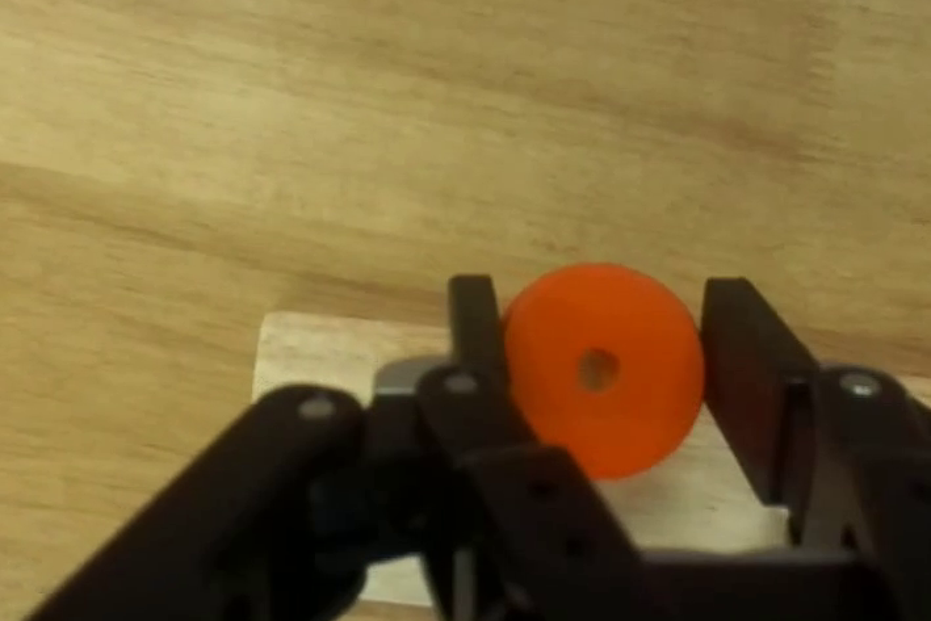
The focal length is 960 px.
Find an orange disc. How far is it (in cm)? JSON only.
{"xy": [598, 326], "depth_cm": 16.8}
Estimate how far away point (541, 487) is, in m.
0.097
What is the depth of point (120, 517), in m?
0.198
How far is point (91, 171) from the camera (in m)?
0.209
